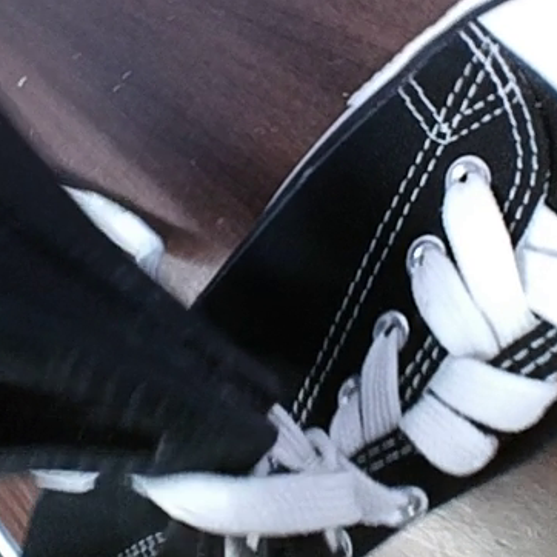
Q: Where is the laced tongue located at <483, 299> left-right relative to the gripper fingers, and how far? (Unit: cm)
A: Right 3.9 centimetres
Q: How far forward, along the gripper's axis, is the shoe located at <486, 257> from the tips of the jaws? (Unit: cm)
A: 0.8 centimetres
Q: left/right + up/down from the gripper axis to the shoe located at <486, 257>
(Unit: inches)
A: Right 1.6 inches, up 1.9 inches
